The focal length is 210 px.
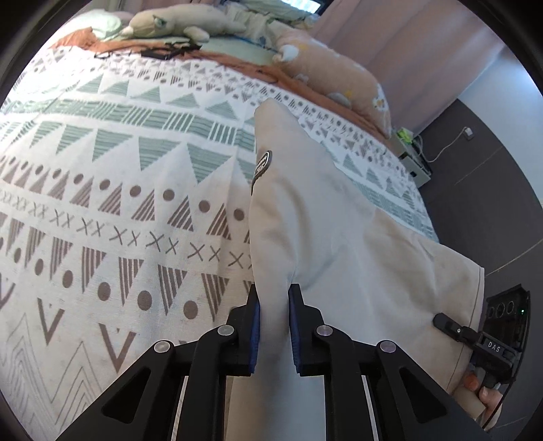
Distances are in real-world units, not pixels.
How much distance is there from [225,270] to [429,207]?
1743mm

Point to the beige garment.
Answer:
[305,210]

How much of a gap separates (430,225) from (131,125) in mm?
853

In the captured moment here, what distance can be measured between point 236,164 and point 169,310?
0.665 feet

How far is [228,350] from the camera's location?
0.228 feet

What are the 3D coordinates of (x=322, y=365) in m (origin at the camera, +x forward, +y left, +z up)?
(0.064, -0.018, -0.047)

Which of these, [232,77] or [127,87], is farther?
[232,77]

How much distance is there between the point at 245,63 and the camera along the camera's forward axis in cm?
55.0

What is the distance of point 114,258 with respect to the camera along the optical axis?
147 millimetres

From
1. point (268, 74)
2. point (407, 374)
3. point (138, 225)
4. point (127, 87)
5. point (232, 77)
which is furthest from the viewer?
point (268, 74)

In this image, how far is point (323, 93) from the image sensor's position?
690 mm

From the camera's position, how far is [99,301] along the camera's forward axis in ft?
0.402

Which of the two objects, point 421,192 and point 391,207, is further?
point 421,192

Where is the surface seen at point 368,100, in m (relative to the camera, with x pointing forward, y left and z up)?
(0.721, -0.435, 0.610)

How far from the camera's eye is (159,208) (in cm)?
19.0

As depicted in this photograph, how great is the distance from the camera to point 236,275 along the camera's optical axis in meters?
0.197

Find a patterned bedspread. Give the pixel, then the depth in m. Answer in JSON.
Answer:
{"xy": [118, 189], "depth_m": 0.176}

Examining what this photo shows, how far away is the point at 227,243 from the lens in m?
0.208

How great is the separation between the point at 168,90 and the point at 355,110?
768mm
